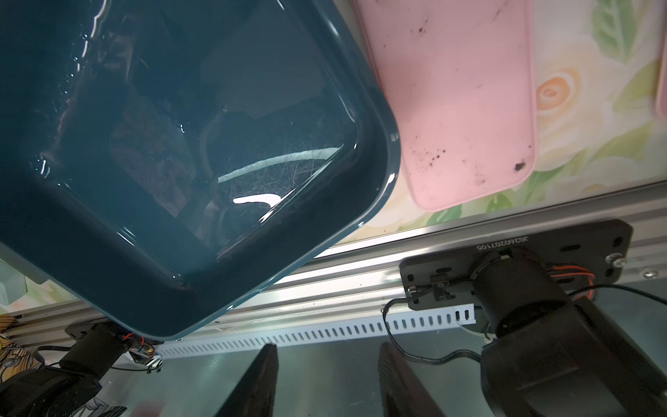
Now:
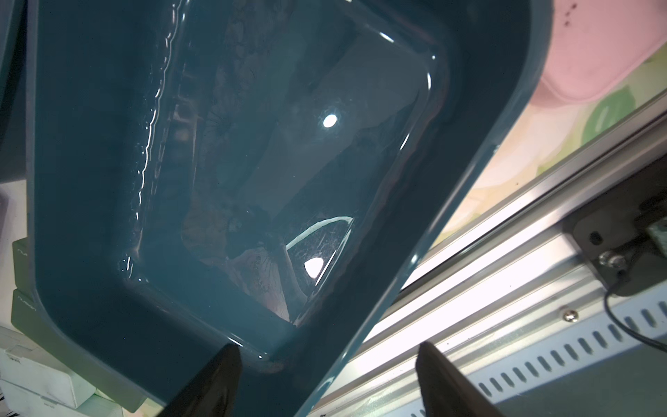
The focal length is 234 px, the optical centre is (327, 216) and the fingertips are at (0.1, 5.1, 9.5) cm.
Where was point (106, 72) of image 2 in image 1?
out of view
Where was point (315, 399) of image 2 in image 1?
[213, 317]
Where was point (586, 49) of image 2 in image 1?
[435, 184]
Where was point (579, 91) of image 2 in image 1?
[424, 204]
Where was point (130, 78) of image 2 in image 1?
out of view
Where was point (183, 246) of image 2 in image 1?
[110, 156]
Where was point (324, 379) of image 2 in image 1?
[225, 307]
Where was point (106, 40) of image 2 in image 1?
out of view
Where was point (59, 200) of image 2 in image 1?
out of view
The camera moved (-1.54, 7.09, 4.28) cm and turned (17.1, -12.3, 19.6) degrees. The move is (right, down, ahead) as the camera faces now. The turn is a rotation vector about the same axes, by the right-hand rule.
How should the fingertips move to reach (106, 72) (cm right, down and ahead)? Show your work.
Same point in image 1: out of view, so can't triangulate
Depth by eye ≈ 16.4 cm
Right of the camera ≈ -15.6 cm
Down from the camera ≈ -9.4 cm
From the fingertips = (right, down, depth) - fingertips = (-15.6, -9.4, 16.4) - (0.1, 5.1, 9.5) = (-15.7, -14.5, 6.9) cm
Between the fingers? no
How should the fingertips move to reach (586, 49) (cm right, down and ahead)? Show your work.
Same point in image 1: (435, 184)
Lens distortion: small
With the camera's turn undone = (435, 184) rotated by (-17.1, 12.3, -19.6) degrees = (492, 206)
Parallax in y = 206 - 49 = 157 px
Pixels from centre = 206 - 216 = -10 px
Depth = (focal length * move down - pixels from centre * move ahead) / parallax = (234 * 7.09 - (-10) * 4.28) / 157 = (1659.06 - (-42.8)) / 157 = 1701.86 / 157 = 10.8 cm
Right of the camera ≈ 12.0 cm
Down from the camera ≈ -7.2 cm
From the fingertips = (right, down, depth) - fingertips = (12.0, -7.2, 10.8) - (0.1, 5.1, 9.5) = (11.9, -12.3, 1.3) cm
Between the fingers? no
